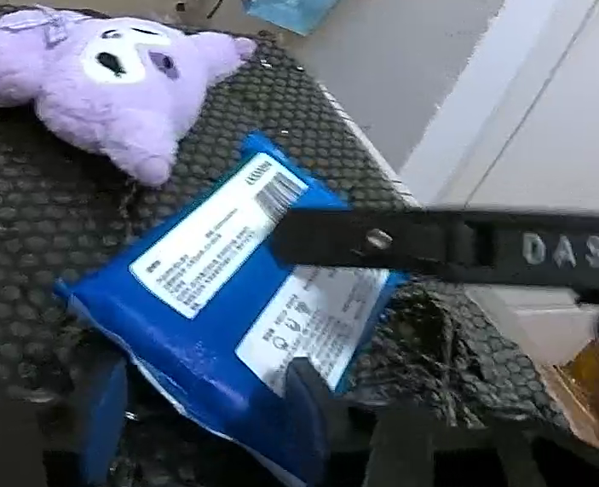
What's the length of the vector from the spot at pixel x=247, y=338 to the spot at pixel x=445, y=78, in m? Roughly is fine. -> About 0.61 metres apart.
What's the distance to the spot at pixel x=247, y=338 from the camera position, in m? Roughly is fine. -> It's 0.17 metres away.
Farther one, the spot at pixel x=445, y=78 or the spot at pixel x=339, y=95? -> Looks like the spot at pixel x=339, y=95.
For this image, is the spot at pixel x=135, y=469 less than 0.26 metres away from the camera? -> Yes
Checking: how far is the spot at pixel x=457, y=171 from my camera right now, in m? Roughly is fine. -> About 0.81 metres.
